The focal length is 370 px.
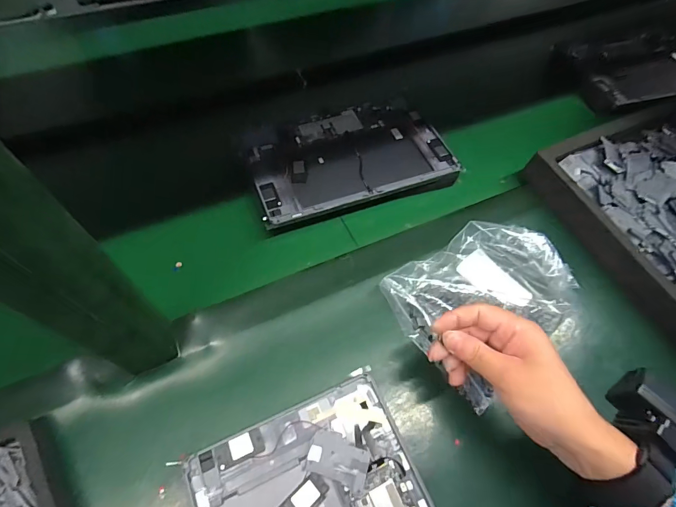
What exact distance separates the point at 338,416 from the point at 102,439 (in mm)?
200

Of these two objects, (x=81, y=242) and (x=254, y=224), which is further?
(x=254, y=224)

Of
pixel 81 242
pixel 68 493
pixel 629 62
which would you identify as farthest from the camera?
pixel 629 62

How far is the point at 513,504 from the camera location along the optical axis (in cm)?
31.0

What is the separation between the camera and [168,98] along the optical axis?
82.8 cm

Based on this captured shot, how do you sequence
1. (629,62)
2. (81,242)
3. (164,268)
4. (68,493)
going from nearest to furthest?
(81,242), (68,493), (164,268), (629,62)

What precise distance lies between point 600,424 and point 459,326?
0.111 metres

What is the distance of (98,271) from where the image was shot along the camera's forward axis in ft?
0.753

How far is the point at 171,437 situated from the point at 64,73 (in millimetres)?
637

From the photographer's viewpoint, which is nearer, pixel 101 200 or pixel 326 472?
pixel 326 472

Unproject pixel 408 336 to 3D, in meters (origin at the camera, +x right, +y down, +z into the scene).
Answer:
(0.072, 0.084, 0.373)

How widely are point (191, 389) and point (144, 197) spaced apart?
0.636 metres

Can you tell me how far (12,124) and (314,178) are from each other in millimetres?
500

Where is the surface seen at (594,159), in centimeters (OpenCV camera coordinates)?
(32.2, -11.7, 46.2)

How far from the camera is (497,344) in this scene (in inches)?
11.53

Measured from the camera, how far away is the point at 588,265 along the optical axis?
17.42 inches

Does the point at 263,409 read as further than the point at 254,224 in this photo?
No

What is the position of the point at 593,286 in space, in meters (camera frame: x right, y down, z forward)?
(0.305, 0.040, 0.441)

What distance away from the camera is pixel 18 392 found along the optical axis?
1.106ft

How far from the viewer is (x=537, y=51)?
0.826 m

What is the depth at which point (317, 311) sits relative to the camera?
14.98 inches

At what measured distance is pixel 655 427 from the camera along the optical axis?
0.251 m

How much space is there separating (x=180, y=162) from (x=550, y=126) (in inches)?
30.61
